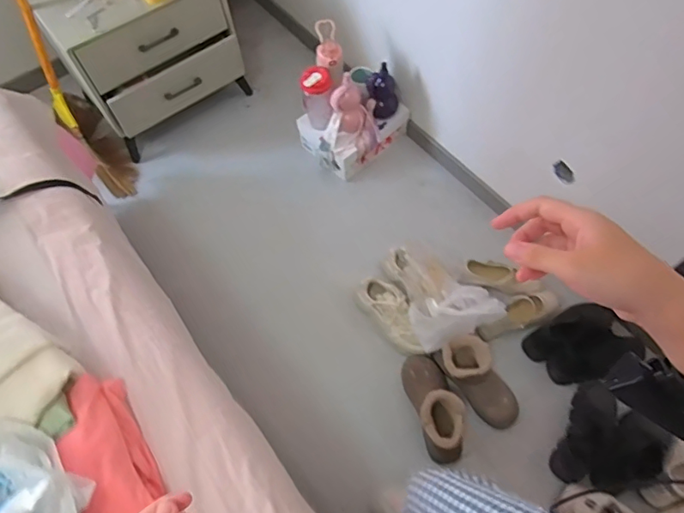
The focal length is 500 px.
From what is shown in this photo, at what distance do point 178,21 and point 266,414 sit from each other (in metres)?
1.196

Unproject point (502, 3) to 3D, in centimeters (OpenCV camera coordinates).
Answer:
(37.2, -58.4, 116.3)

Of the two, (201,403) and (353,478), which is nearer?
(201,403)

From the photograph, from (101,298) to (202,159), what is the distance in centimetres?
96.2

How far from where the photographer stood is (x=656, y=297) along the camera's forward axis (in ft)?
1.033

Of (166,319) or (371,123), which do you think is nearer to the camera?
(166,319)

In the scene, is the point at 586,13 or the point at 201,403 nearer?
the point at 201,403

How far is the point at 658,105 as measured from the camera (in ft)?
3.171

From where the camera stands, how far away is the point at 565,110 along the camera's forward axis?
117.0 centimetres

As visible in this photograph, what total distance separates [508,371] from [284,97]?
121.8cm

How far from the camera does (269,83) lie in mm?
1850

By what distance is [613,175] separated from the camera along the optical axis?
45.33 inches

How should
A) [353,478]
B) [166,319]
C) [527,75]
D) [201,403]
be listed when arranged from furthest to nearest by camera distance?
[353,478] > [527,75] > [166,319] > [201,403]

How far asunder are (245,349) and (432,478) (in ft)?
3.371

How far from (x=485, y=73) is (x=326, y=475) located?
48.24 inches

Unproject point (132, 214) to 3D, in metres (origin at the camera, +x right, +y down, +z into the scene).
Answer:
(-0.666, -0.131, 1.601)

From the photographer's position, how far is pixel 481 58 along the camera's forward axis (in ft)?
4.258

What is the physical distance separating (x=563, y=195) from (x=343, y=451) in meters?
0.962

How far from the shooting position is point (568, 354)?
125.6 centimetres

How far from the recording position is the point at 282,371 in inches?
63.62

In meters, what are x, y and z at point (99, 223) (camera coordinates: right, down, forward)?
(-0.493, -0.066, 1.022)

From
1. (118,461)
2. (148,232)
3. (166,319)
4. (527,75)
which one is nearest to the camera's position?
(118,461)

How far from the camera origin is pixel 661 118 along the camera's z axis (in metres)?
0.980
